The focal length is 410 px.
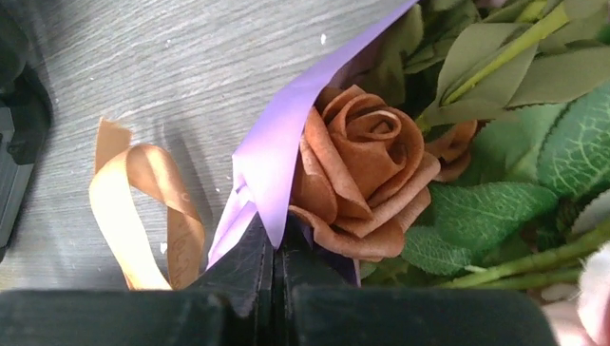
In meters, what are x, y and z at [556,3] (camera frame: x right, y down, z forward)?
(0.081, -0.055, 0.137)

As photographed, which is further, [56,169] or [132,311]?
[56,169]

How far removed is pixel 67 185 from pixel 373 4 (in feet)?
0.849

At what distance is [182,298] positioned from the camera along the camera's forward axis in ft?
0.110

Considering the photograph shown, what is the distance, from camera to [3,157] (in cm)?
27.1

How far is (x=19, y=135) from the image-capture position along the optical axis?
0.871ft

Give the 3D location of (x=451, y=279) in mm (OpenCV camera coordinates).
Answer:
(58, 42, 165)

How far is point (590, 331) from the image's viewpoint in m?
0.120

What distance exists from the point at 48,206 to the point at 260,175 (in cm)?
28.9

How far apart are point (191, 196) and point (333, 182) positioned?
15.3 centimetres

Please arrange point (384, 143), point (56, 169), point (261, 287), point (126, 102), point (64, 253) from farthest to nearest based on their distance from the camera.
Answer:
point (64, 253) → point (56, 169) → point (126, 102) → point (384, 143) → point (261, 287)

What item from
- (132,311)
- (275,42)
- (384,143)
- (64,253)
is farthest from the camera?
(64,253)

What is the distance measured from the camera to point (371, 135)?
122 millimetres

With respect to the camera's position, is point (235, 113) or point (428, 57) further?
point (235, 113)

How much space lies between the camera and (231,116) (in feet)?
0.713

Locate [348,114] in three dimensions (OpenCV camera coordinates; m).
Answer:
(0.013, -0.018, 0.125)

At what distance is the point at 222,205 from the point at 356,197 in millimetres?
137

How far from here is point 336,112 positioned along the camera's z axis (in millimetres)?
124

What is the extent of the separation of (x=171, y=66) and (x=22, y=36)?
3.44 inches

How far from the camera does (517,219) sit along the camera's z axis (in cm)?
14.8

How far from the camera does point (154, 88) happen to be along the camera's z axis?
9.34 inches

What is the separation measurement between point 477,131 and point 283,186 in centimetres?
8.6

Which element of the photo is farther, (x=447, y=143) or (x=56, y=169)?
(x=56, y=169)
